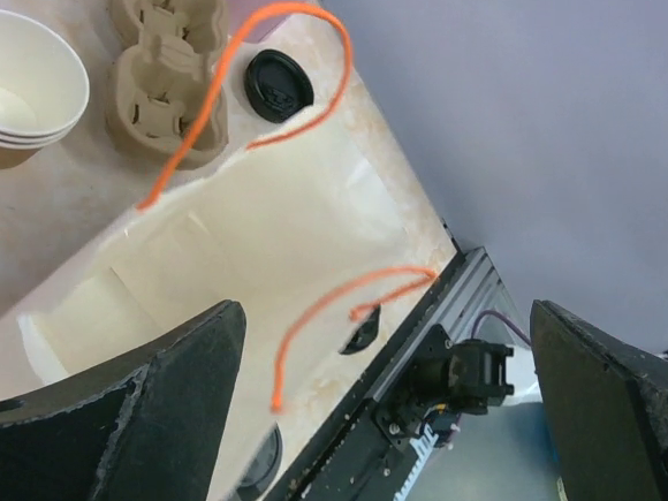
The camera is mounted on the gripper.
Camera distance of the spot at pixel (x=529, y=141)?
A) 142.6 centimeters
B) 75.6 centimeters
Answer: B
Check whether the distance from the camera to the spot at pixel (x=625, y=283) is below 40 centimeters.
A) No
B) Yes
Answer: A
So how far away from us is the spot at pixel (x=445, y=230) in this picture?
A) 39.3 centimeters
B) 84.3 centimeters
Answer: B
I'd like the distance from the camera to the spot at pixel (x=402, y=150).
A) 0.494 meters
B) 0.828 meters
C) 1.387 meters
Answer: B
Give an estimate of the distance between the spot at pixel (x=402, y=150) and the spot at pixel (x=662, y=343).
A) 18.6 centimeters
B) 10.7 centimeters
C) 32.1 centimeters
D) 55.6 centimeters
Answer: D
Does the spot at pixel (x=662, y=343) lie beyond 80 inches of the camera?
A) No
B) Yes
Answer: A
